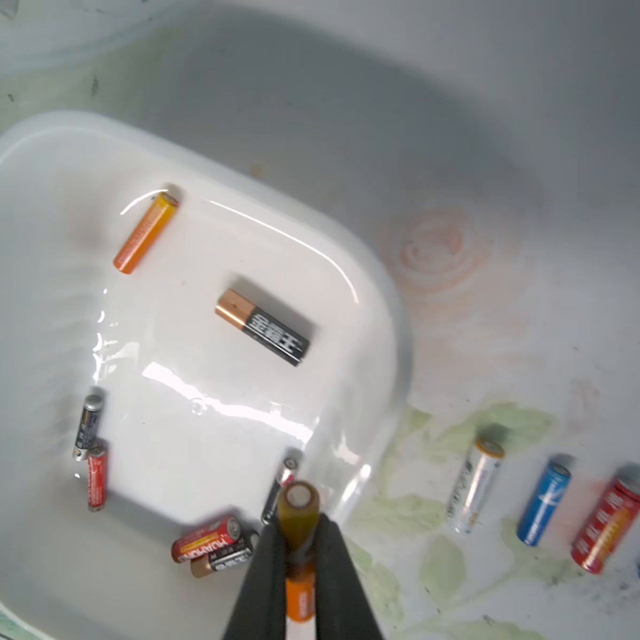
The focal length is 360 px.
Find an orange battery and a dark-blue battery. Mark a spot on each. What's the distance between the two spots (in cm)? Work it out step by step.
Orange battery: pixel (164, 207), depth: about 16.8 cm
Dark-blue battery: pixel (554, 481), depth: about 17.5 cm
Offset in the image plane: about 22.4 cm
Depth offset = 17.5 - 16.8 = 0.7 cm
Total distance = sqrt(offset in the image plane^2 + depth offset^2) = sqrt(22.4^2 + 0.7^2) = 22.4 cm
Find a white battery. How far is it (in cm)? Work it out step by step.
Pixel: (480, 470)
Edge pixels: (454, 530), (492, 441)
Size in the image = sqrt((492 - 454)^2 + (530 - 441)^2) = 97 px
True size: about 5.1 cm
Distance = focal length * true size / size in the image = 360 * 5.1 / 97 = 18.9 cm
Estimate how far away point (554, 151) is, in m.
0.143
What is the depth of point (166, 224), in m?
0.176
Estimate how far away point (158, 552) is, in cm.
22.6
